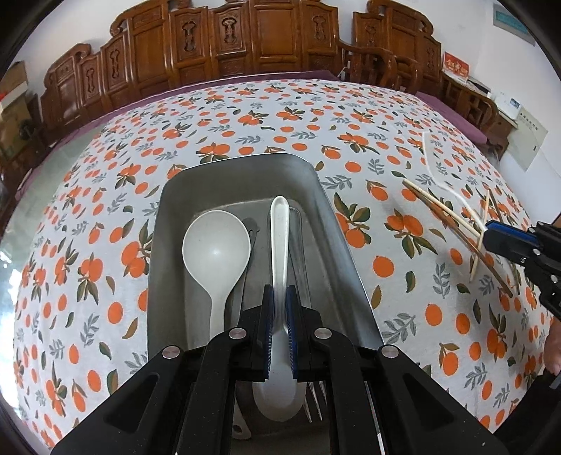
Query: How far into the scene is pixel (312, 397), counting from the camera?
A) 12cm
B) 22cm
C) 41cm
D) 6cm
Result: A)
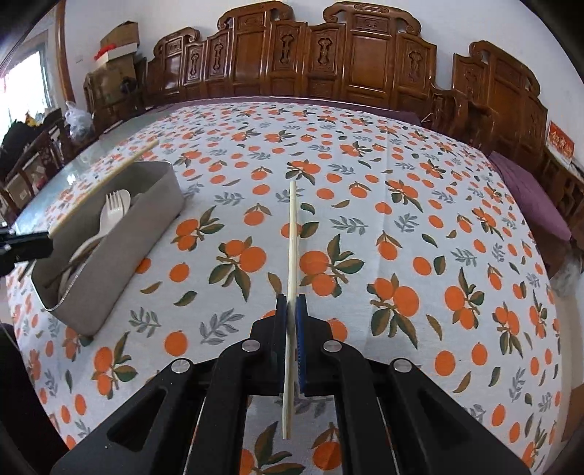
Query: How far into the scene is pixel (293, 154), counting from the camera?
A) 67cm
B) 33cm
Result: B)
